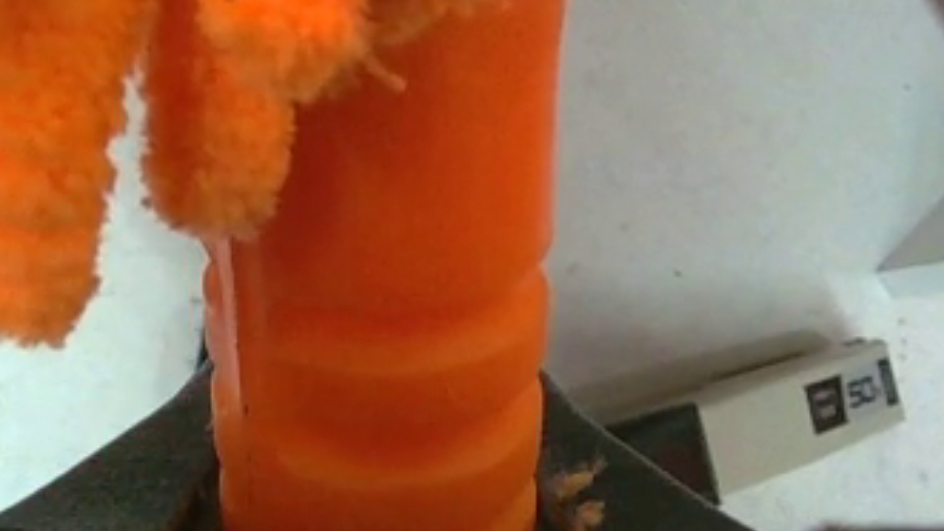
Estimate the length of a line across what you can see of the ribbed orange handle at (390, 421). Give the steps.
Actual span ≈ 2.4 cm
Opposite edges: (216, 413), (538, 429)
Span in the image = √((538 − 216)² + (429 − 413)²) = 322 px
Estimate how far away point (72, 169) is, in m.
0.062
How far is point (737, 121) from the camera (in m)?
0.350
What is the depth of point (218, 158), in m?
0.065
